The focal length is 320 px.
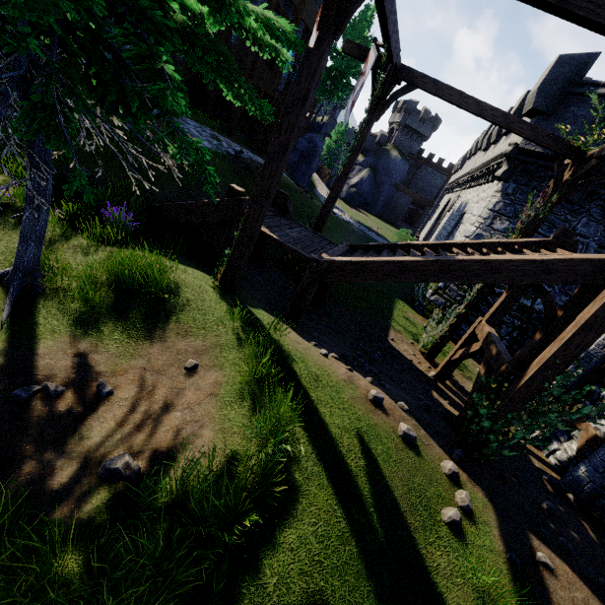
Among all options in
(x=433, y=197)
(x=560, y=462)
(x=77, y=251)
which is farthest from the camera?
(x=433, y=197)

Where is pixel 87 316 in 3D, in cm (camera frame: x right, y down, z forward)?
(-354, 24, 523)

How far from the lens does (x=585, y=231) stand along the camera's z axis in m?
12.2

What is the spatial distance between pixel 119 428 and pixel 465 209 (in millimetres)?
20697

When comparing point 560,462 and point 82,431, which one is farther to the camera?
point 560,462

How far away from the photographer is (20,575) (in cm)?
225

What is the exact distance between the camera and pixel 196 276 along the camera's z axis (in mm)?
6751

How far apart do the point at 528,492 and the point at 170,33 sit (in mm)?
9345

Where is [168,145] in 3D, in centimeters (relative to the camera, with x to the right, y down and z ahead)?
(-176, -207, 421)

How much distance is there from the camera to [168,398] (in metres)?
4.48

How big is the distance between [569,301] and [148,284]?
8.16m

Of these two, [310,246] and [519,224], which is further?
[519,224]

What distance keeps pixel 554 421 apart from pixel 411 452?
2.78m

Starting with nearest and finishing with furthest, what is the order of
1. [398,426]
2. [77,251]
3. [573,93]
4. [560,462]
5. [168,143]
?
1. [168,143]
2. [398,426]
3. [77,251]
4. [560,462]
5. [573,93]

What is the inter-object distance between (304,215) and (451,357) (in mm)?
12615

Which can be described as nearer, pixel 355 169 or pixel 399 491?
pixel 399 491

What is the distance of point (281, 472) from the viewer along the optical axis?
154 inches

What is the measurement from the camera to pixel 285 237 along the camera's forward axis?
836 cm

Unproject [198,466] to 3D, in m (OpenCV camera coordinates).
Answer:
(-1.24, 1.95, 3.74)

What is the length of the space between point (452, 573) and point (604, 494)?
18.1 ft

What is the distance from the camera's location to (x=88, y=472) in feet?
11.0

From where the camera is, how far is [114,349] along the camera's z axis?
16.3ft

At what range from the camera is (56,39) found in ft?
9.83
